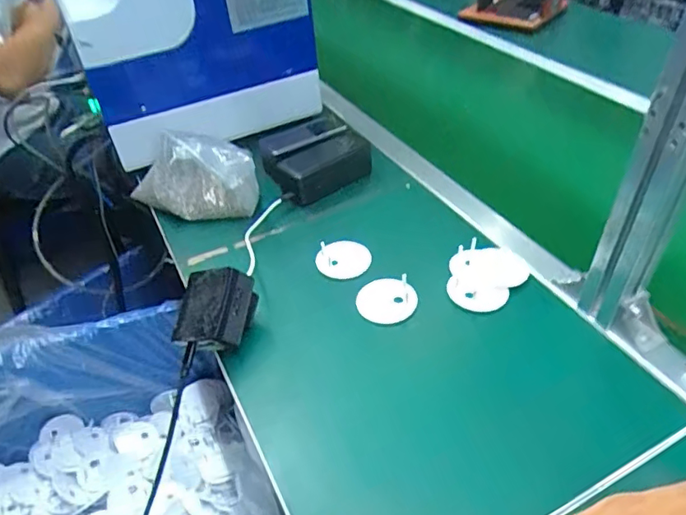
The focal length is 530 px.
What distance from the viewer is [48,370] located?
30.09 inches

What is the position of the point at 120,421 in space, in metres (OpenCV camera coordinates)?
(-0.368, 0.271, 0.882)

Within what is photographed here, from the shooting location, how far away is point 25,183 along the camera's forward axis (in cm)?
108.6

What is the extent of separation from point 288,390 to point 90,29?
1.431 feet

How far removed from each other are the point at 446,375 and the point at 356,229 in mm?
209

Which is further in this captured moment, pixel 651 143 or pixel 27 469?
pixel 27 469

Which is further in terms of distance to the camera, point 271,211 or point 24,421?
point 24,421

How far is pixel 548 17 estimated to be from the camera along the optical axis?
1131 mm

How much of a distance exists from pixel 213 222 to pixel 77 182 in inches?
18.05

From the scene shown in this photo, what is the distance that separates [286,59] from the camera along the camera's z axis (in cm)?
86.4

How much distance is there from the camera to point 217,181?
2.168ft

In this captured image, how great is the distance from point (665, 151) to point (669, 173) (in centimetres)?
2.2

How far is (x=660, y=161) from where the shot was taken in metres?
0.411

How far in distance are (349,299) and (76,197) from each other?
0.759 m

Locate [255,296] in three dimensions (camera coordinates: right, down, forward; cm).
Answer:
(-8.8, 3.9, 53.5)

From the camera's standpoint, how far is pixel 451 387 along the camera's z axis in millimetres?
534

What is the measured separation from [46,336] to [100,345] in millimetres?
72

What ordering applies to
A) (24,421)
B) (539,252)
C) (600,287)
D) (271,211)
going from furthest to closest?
1. (24,421)
2. (271,211)
3. (539,252)
4. (600,287)

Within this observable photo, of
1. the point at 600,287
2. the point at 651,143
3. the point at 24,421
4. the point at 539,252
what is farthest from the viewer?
the point at 24,421

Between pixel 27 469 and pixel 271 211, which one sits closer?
pixel 271 211

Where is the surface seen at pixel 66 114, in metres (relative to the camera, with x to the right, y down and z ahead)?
(-0.483, -0.249, 0.931)

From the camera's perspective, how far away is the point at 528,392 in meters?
0.535

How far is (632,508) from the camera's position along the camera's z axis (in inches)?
11.63
